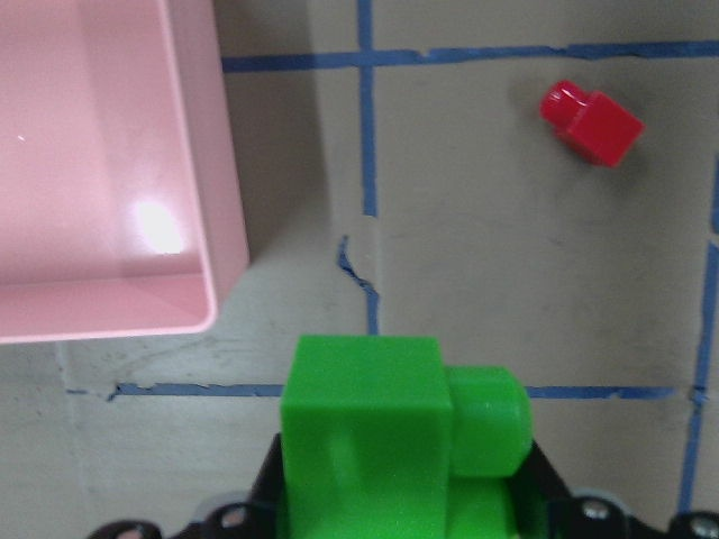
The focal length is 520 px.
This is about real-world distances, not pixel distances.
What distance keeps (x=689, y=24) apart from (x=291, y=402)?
13.88 inches

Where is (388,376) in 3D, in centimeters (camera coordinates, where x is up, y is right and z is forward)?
(-2.6, 0.6, 12.6)

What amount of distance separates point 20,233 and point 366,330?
26.3 centimetres

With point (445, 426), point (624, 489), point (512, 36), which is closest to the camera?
point (445, 426)

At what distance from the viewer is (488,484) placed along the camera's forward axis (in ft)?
0.428

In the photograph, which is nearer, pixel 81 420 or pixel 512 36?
pixel 512 36

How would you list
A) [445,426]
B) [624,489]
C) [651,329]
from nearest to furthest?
1. [445,426]
2. [651,329]
3. [624,489]

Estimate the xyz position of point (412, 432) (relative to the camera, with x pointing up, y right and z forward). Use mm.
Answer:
(-36, 11, 116)

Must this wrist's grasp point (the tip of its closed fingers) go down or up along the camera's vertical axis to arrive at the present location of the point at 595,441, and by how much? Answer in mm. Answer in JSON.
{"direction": "down", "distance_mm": 72}

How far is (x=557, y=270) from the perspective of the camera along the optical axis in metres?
0.365

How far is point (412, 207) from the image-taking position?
360 millimetres

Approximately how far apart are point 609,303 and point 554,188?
0.303 ft

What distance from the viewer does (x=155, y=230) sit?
373 millimetres

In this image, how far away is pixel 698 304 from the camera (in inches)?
14.35

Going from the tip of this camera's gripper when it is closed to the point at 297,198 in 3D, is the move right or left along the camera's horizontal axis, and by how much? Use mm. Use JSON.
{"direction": "left", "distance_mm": 57}

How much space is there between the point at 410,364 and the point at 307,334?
0.263m

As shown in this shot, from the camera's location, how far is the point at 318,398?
0.118 metres

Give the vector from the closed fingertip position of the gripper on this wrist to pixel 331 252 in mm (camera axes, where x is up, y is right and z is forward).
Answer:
(70, -33, 211)

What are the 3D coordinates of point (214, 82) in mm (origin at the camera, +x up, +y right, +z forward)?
(118, -93, 330)

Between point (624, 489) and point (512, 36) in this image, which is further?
point (624, 489)

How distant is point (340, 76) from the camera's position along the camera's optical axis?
1.127 feet

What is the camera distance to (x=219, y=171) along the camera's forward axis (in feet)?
1.067

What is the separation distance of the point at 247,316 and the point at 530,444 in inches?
11.28

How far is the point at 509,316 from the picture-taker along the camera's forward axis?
375mm

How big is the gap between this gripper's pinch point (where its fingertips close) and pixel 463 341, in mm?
230

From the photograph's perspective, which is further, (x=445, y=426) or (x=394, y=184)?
(x=394, y=184)

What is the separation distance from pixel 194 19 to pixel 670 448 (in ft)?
1.455
